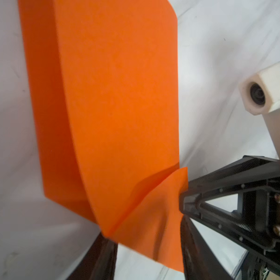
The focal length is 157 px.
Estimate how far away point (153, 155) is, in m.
0.112
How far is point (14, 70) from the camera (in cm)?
6.6
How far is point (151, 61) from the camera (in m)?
0.104
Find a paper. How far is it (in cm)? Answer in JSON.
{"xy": [117, 97], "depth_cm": 8.3}
